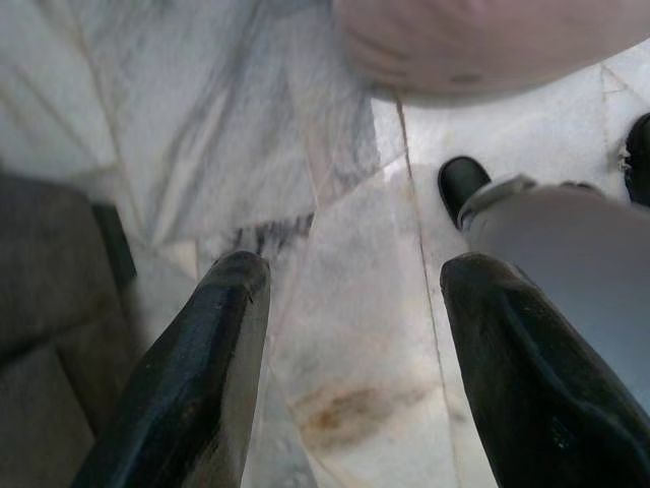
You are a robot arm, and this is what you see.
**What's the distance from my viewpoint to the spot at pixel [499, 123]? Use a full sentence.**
Looking through the camera, the spot at pixel [499, 123] is about 22.4 inches away.

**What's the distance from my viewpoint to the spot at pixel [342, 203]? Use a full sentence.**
Looking through the camera, the spot at pixel [342, 203] is about 24.2 inches away.

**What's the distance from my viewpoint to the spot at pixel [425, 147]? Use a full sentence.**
Looking through the camera, the spot at pixel [425, 147] is about 23.1 inches away.

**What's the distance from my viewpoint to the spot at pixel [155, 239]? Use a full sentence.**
Looking through the camera, the spot at pixel [155, 239] is about 26.0 inches away.

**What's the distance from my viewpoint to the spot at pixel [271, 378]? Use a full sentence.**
Looking through the camera, the spot at pixel [271, 378] is about 26.9 inches away.

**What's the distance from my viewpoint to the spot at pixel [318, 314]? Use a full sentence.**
Looking through the camera, the spot at pixel [318, 314] is about 25.7 inches away.

